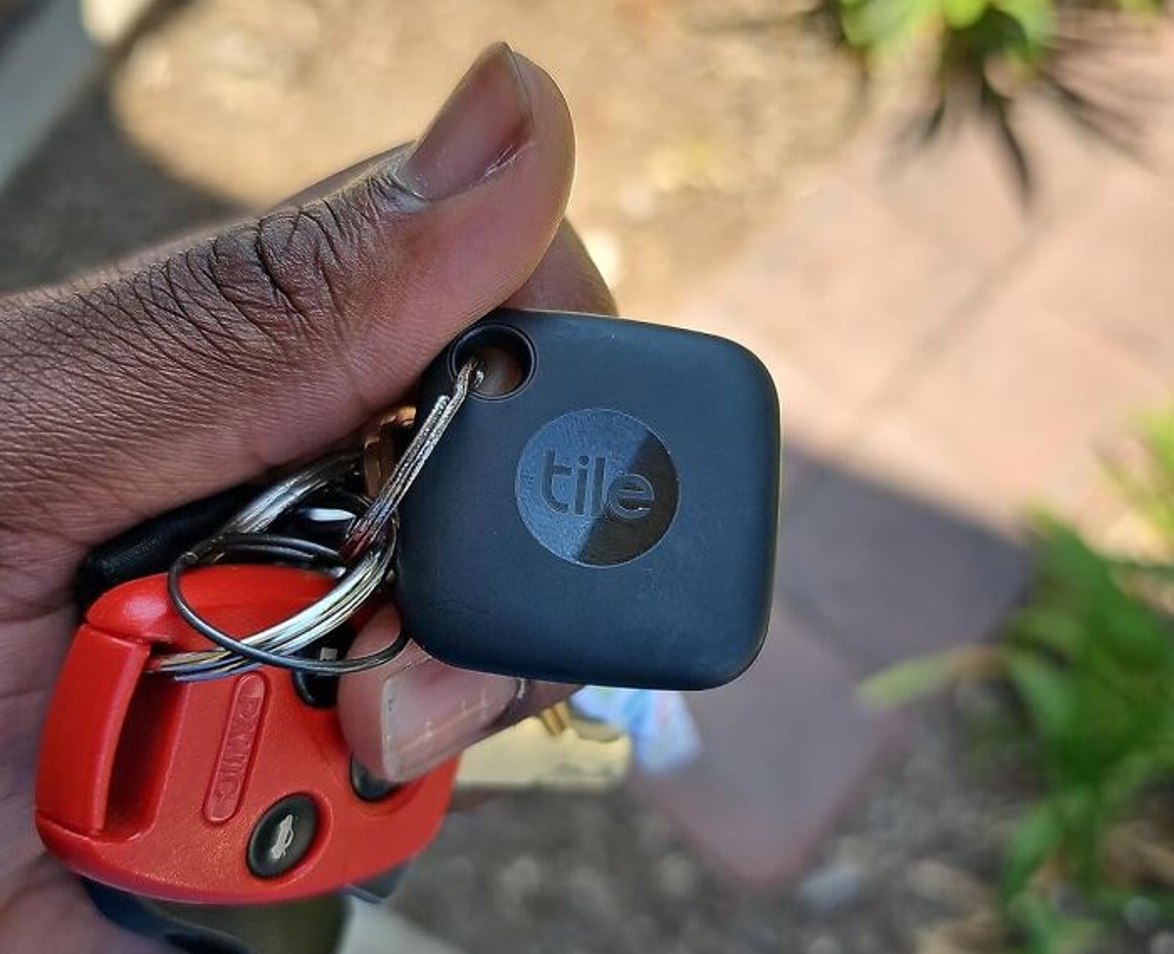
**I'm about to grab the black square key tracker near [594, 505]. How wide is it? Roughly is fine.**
4 cm

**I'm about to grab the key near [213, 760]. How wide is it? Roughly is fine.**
4 cm

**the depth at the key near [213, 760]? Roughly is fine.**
22 cm

